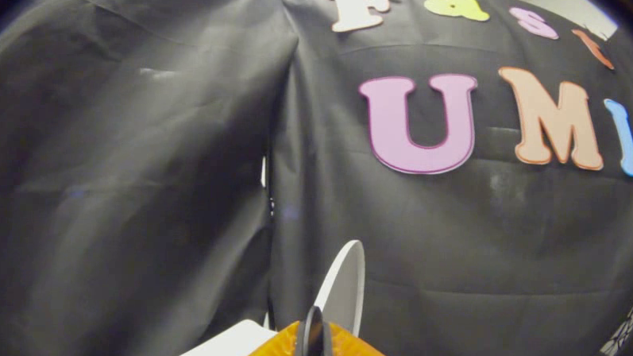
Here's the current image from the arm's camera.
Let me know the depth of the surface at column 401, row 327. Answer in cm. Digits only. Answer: 46.3
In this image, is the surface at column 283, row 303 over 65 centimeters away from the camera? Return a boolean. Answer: false
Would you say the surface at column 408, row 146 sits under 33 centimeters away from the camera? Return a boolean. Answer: false
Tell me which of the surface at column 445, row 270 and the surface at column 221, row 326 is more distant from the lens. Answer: surface at column 445, row 270
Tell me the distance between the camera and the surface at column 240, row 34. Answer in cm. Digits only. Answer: 61.8
